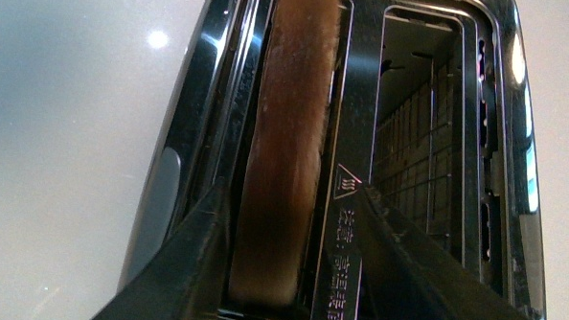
how far from the toaster are the gripper tips right now
Use mm.
87mm
